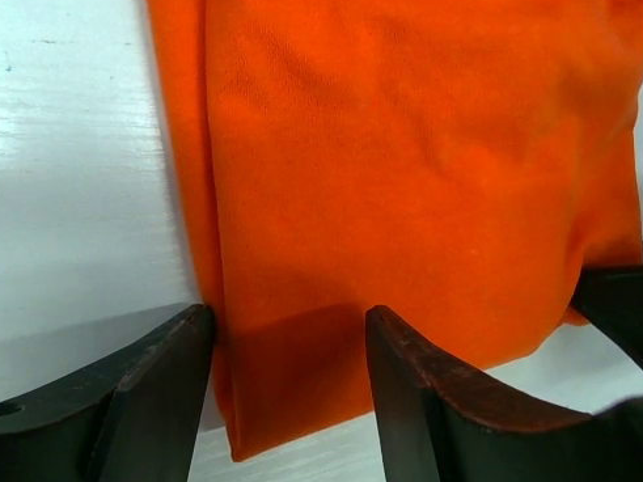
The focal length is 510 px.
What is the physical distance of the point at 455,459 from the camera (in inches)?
2.65

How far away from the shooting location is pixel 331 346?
15.7 centimetres

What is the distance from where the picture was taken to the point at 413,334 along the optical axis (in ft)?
0.383

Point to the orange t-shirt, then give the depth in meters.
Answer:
(404, 135), 0.162 meters

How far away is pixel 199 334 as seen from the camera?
0.446 feet

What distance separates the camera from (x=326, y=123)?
15.0 centimetres

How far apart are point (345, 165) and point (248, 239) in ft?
0.122

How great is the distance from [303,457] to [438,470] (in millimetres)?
106

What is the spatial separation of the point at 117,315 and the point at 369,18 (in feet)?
0.358

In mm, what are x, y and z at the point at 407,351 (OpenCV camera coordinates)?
(18, 23, 105)

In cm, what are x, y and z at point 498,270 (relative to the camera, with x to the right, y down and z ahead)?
(6.1, 1.0, 17.8)

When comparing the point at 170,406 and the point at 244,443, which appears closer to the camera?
the point at 170,406

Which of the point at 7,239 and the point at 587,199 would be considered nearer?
the point at 7,239

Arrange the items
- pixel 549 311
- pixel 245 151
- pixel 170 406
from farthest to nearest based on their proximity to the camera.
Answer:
1. pixel 549 311
2. pixel 245 151
3. pixel 170 406

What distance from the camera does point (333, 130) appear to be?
0.151m

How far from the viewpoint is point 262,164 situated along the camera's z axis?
0.465ft

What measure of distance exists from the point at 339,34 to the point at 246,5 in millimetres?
27

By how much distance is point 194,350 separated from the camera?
134 millimetres
